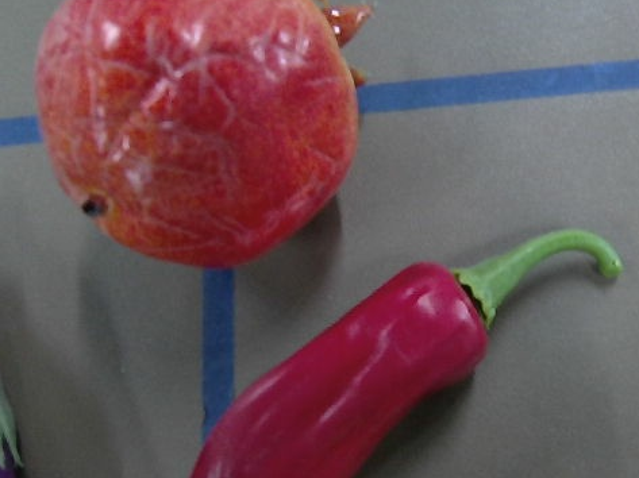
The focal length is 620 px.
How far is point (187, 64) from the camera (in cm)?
13.1
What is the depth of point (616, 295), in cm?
18.9
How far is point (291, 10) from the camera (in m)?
0.14
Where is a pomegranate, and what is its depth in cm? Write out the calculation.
Position in the image: (199, 118)
Edges: (41, 125), (357, 125)
Apparent span = 357 - 41 = 316 px
Real span ≈ 7.4 cm
Depth = focal length × real span / apparent span = 620 × 7.4 / 316 = 14.5 cm
